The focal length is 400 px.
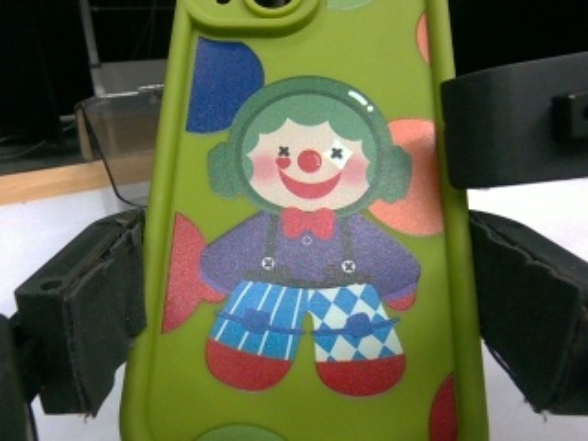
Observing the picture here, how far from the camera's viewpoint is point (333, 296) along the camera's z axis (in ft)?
0.310

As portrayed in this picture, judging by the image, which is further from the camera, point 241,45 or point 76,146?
point 76,146

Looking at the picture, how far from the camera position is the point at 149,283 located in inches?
3.64

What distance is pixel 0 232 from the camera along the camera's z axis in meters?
0.303

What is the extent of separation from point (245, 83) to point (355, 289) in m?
0.061

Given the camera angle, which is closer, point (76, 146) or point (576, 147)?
point (576, 147)

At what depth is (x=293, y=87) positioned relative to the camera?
0.105 meters

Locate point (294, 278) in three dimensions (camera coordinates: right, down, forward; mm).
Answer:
(0, 14, 96)

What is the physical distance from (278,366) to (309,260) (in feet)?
0.084

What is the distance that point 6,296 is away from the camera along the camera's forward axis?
253 mm

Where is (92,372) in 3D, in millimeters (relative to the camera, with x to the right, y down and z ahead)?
(-36, 27, 68)

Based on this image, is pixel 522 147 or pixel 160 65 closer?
pixel 522 147

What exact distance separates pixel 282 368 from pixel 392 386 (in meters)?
0.025

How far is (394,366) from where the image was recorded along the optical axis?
91 millimetres

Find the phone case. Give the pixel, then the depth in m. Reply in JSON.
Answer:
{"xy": [307, 239], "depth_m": 0.098}

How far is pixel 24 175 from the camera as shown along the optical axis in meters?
0.406

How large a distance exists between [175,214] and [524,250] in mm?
77

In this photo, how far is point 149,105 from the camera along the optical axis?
0.324 meters
